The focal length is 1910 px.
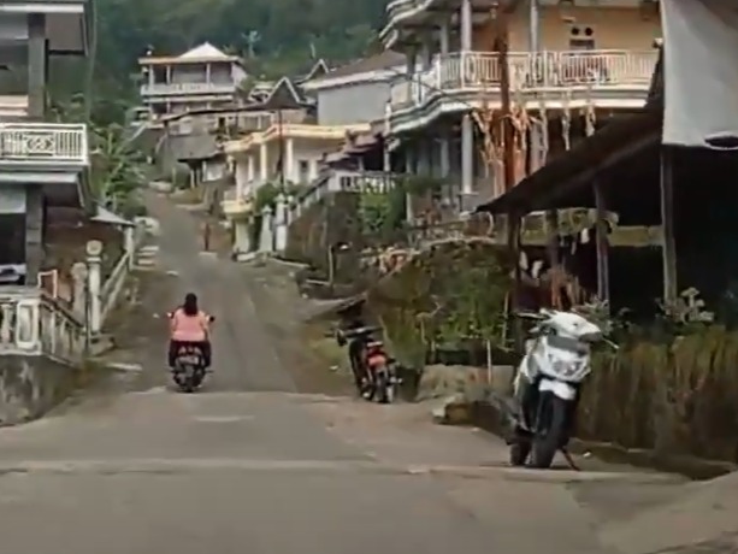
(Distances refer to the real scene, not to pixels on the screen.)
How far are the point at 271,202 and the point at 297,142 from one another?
7.67 metres

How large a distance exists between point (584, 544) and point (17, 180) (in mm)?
26528

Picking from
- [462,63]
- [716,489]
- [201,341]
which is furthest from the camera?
[462,63]

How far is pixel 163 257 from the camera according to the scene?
61.6 m

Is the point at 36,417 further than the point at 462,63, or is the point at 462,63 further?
the point at 462,63

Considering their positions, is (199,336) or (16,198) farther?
(16,198)

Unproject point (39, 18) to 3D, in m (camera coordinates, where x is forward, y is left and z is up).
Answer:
(35.68, 6.23, 4.90)

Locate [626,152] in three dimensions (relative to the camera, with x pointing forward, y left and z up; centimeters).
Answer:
(2014, -265, 130)

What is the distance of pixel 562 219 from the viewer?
31657 millimetres

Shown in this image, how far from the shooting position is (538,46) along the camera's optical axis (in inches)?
1690

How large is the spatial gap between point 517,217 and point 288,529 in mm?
18239

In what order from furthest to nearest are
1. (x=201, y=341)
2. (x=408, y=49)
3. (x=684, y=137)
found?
1. (x=408, y=49)
2. (x=201, y=341)
3. (x=684, y=137)

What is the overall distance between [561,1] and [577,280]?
16257 millimetres

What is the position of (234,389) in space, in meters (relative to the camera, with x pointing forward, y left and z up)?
(31.19, 2.19, -1.84)

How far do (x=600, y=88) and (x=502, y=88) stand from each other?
4968mm

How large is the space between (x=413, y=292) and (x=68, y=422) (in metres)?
13.4

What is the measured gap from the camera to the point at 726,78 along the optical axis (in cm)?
1296

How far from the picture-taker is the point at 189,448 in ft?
56.6

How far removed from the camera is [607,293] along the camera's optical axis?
2601 cm

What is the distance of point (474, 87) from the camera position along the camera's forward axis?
42547 millimetres

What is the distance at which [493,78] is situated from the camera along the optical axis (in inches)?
1674

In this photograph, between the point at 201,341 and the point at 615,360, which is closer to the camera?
the point at 615,360

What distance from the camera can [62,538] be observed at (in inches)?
386
